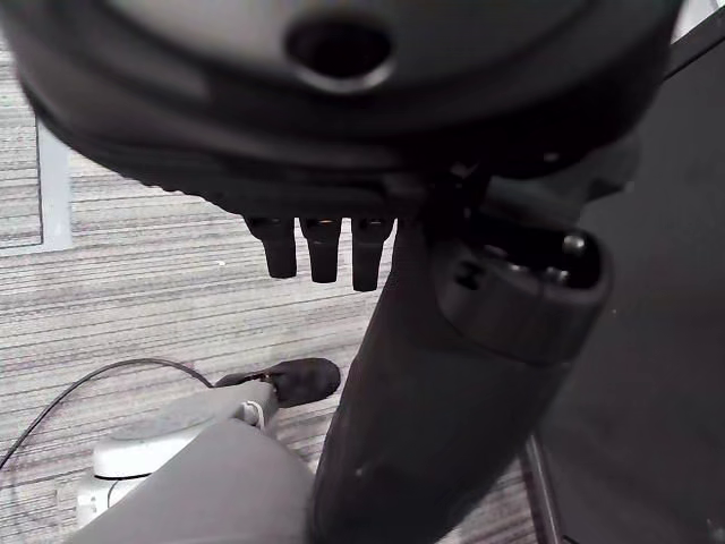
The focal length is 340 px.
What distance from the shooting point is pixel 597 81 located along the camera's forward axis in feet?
0.136

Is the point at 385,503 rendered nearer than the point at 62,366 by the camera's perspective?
Yes

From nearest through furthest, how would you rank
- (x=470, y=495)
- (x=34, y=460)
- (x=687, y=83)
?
(x=470, y=495) → (x=687, y=83) → (x=34, y=460)

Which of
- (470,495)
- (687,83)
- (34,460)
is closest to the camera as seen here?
(470,495)

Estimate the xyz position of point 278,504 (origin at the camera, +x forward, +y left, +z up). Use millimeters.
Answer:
(117, 30, -76)

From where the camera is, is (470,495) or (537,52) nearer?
(537,52)

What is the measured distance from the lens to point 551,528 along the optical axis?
0.403 metres

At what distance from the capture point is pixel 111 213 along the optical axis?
0.531 m

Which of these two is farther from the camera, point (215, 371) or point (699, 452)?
point (215, 371)

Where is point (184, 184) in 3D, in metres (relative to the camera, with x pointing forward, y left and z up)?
(0.064, 0.034, 0.019)

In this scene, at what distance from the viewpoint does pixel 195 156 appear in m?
0.055

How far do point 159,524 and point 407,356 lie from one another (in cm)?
9.3

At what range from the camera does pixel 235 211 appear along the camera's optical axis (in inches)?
2.98

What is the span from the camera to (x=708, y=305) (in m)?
0.204

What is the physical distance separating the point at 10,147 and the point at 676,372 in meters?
0.853

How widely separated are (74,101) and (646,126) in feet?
0.965

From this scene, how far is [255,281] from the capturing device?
56.0 cm

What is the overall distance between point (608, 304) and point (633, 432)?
10.1 centimetres

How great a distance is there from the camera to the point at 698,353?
0.701 ft

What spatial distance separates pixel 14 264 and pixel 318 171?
663mm

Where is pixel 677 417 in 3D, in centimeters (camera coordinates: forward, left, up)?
(23.2, -21.3, -9.2)

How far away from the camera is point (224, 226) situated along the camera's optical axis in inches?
22.24
